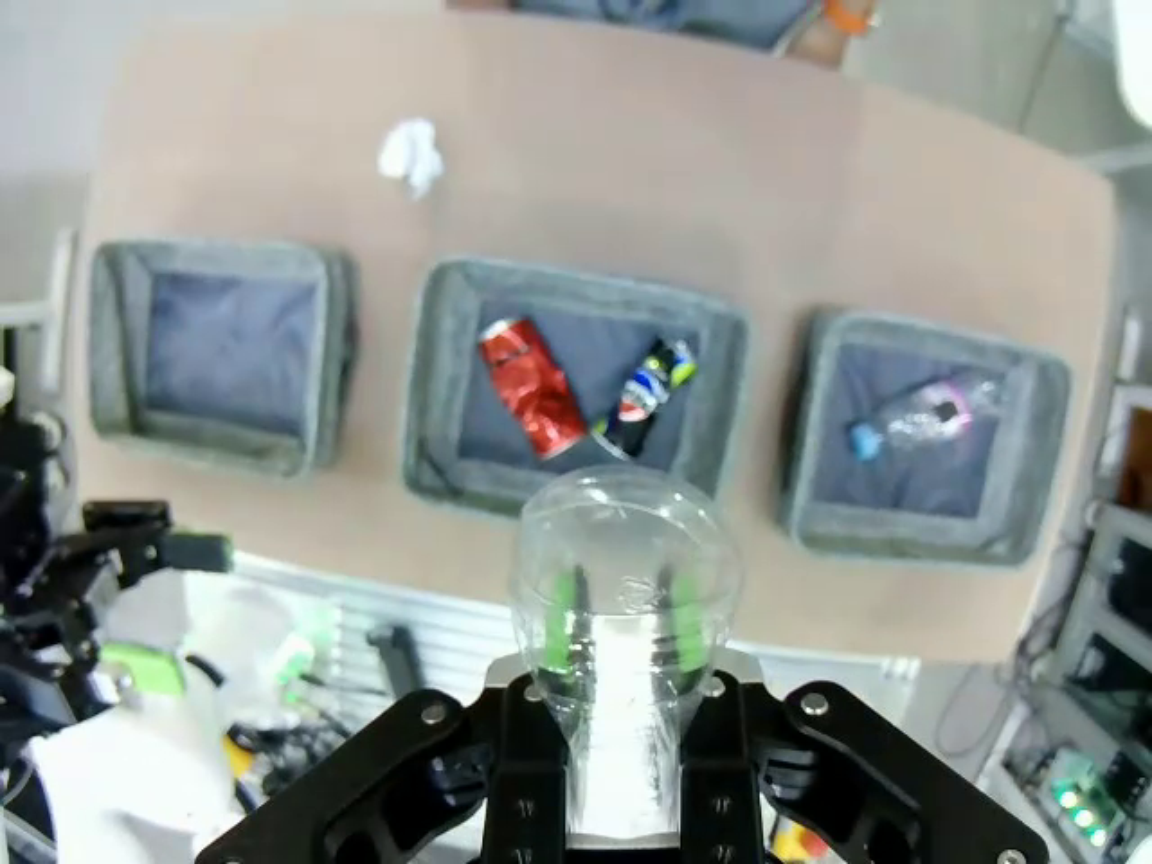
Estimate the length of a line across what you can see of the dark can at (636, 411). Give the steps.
Real span ≈ 11.5 cm
Edge pixels: (609, 450), (685, 344)
Span in pixels = √((685 − 609)² + (450 − 344)²) = 130 px
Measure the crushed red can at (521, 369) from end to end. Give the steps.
Real span ≈ 12.8 cm
Edge pixels: (493, 323), (570, 447)
Span in pixels = √((570 − 493)² + (447 − 323)²) = 146 px
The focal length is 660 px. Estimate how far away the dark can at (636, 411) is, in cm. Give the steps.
Depth = focal length × real span / span in pixels = 660 × 11.5 / 130 = 58.4 cm
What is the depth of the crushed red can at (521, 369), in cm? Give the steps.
Depth = focal length × real span / span in pixels = 660 × 12.8 / 146 = 57.9 cm
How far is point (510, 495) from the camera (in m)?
0.64
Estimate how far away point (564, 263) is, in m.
0.60
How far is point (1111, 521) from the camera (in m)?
1.35
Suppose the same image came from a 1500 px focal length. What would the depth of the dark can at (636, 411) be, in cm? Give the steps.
Depth = focal length × real span / span in pixels = 1500 × 11.5 / 130 = 132.7 cm
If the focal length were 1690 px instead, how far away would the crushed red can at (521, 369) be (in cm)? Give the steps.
Depth = focal length × real span / span in pixels = 1690 × 12.8 / 146 = 148.2 cm
